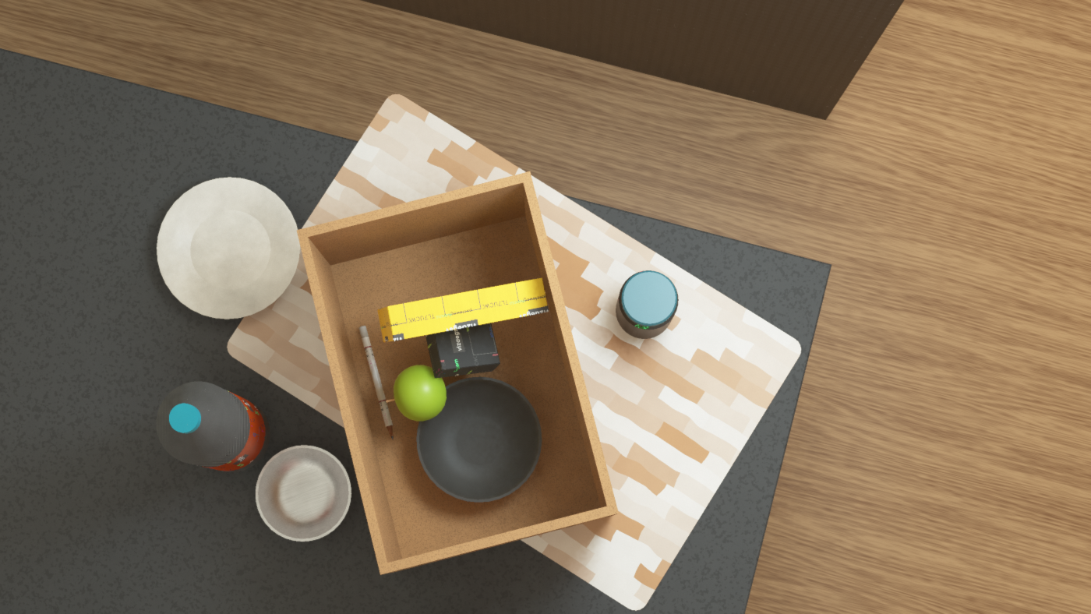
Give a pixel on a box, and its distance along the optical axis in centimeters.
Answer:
[462, 310], 211.2 centimeters

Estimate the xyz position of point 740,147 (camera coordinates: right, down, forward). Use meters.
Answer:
(0.306, -0.250, 3.042)

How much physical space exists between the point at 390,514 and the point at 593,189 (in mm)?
918

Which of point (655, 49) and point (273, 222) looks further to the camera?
point (655, 49)

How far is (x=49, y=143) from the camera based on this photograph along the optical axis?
2.331 meters

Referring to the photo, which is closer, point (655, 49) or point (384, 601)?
point (384, 601)

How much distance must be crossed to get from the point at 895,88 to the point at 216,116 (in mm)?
1194

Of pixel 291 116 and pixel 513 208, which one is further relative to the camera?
pixel 291 116

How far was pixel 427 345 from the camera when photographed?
229.7 cm

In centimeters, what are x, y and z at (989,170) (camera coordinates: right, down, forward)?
(69.4, -21.4, 303.7)

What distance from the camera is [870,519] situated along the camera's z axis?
2.972 metres

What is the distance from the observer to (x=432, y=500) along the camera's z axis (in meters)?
2.275

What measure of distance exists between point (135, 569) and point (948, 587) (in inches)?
51.15

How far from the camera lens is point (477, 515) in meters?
2.273

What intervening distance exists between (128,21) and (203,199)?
864 millimetres

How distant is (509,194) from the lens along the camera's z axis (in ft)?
7.049

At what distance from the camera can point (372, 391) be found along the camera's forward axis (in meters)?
2.291

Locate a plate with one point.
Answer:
(228,248)

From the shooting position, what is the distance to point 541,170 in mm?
3039
